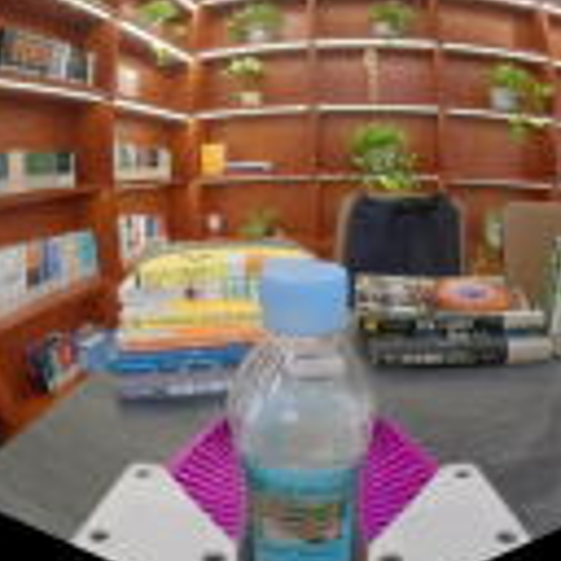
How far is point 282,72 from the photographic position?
88.59 inches

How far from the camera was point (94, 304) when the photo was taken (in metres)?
1.907

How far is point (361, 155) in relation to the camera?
6.893ft

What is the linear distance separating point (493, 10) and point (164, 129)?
2.452 m

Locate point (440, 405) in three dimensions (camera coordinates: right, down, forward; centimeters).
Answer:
(14.1, 11.4, 30.9)

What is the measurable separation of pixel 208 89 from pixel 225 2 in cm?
65.8

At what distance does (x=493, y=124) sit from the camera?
2.024 m

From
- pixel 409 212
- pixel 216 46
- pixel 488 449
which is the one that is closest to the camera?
pixel 488 449

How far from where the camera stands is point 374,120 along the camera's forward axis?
7.268 ft

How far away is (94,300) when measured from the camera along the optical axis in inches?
74.74

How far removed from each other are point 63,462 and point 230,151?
250.4 centimetres

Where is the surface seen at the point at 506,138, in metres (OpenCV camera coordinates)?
(1.445, -0.900, 2.025)

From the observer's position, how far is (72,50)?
1308 millimetres

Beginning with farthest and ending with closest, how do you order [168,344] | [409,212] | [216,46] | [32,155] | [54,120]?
1. [216,46]
2. [54,120]
3. [32,155]
4. [409,212]
5. [168,344]

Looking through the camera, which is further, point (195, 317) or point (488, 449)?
point (195, 317)

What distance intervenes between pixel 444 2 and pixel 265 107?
144.5 cm

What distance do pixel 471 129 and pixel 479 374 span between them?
2.241m

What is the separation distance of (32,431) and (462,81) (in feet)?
8.528

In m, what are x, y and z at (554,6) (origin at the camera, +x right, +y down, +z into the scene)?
(1.814, -1.804, 1.503)

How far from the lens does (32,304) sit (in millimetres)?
1360

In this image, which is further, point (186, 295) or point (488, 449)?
point (186, 295)

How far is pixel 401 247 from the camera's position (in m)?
0.988

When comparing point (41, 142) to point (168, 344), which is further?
point (41, 142)
